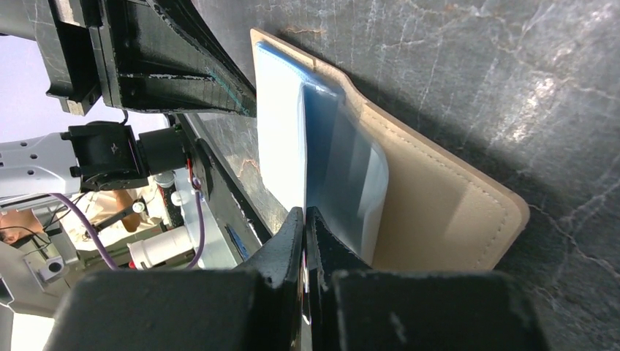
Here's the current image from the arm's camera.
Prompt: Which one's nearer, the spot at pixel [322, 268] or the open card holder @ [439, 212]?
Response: the spot at pixel [322, 268]

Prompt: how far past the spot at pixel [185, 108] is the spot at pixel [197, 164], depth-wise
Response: 23.9 centimeters

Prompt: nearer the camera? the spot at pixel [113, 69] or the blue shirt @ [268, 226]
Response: not in frame

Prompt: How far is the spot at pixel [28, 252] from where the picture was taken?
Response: 74.5 centimeters

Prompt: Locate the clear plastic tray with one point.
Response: no clear plastic tray visible

